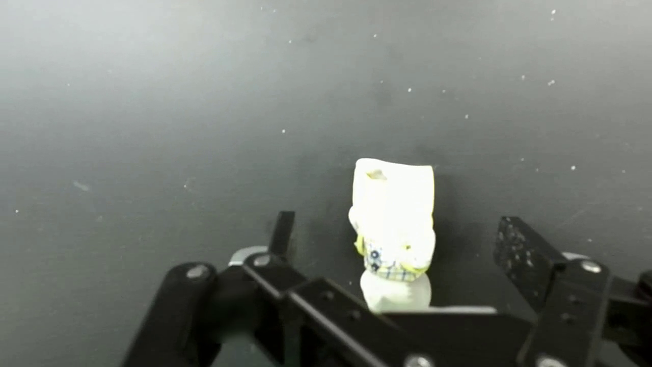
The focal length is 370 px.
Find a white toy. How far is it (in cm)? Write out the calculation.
Position in the image: (390, 213)
Opposite edges: (358, 235), (434, 233)
Size in pixels = √((434 − 358)² + (235 − 233)²) = 76 px
Real size ≈ 3.5 cm
Distance from the camera = focal length × real size ÷ size in pixels = 370 × 3.5 ÷ 76 = 17.0 cm
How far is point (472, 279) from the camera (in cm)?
19.0
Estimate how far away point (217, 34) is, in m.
0.190
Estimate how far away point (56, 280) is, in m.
0.241
